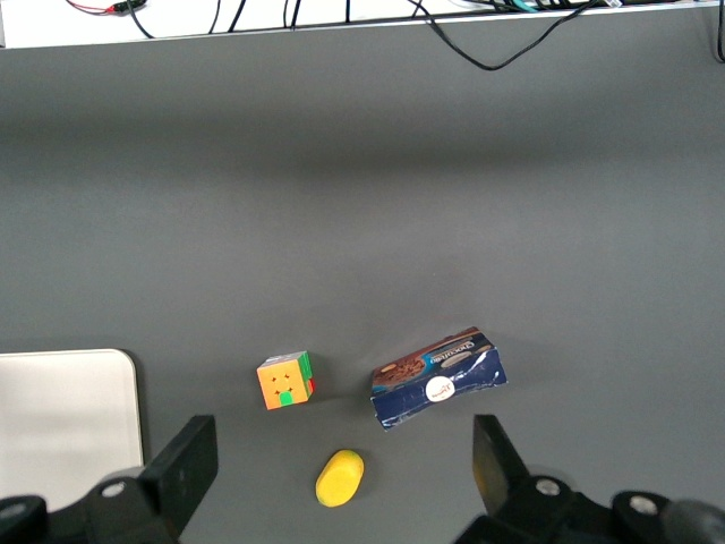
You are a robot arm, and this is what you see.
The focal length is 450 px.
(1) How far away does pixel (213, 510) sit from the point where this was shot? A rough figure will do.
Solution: ~26in
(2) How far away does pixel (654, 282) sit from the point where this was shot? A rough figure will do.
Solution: ~24in
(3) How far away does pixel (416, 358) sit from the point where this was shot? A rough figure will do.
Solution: ~23in
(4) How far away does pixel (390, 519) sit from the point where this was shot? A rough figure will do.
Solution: ~25in
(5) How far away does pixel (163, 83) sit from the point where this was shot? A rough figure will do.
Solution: ~24in
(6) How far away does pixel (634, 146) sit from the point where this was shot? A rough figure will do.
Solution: ~24in
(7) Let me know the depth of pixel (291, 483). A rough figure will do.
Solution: ~25in
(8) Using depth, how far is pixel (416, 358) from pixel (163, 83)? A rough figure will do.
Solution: ~20in
